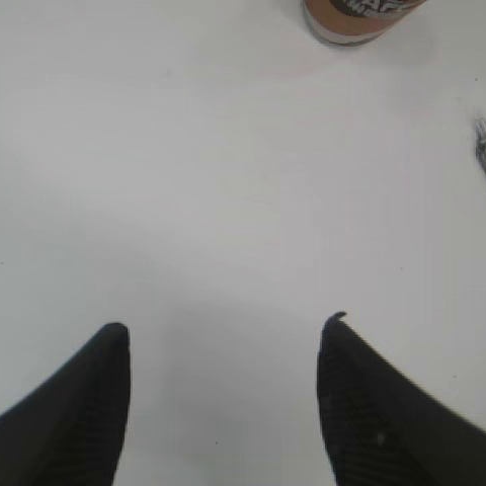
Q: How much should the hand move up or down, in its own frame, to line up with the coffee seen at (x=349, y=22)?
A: Up: 7.8 centimeters
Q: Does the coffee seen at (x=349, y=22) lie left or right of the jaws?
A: Right
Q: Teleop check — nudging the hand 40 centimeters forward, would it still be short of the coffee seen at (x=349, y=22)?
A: No
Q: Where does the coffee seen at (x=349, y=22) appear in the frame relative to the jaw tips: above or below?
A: Above
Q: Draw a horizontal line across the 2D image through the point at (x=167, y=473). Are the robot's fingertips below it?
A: No
